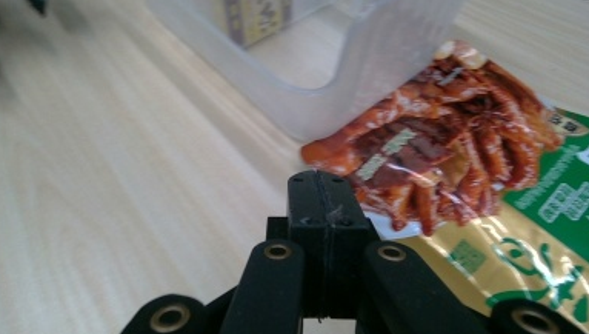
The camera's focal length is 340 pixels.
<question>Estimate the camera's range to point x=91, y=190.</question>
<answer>189 mm.</answer>
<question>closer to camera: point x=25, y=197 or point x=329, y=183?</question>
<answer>Point x=329, y=183.</answer>
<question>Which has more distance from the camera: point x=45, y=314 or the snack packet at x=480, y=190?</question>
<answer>The snack packet at x=480, y=190.</answer>
